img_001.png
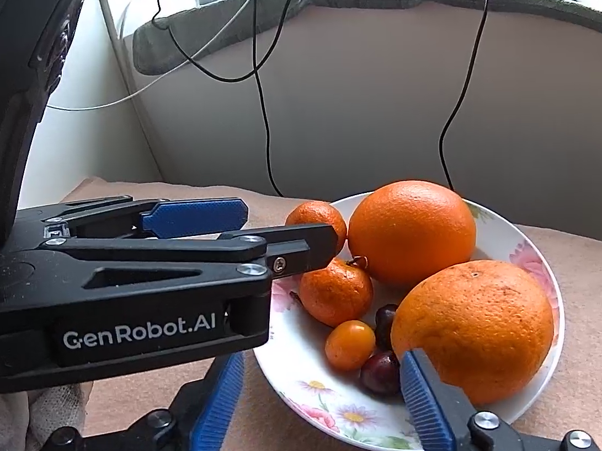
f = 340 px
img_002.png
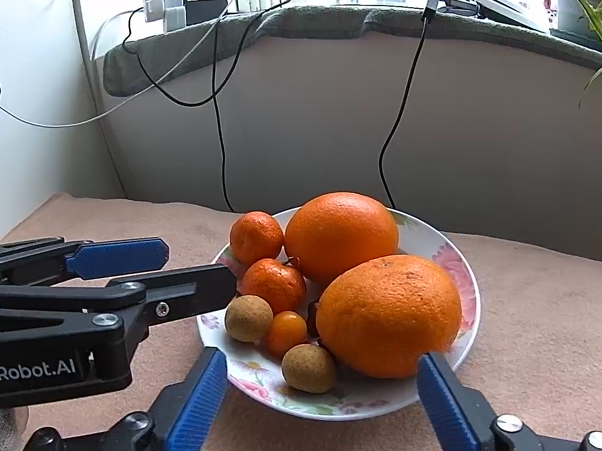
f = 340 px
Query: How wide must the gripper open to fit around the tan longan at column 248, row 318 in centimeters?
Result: ~2.6 cm.
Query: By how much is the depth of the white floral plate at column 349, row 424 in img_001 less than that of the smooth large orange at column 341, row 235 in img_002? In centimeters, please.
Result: 7.0 cm.
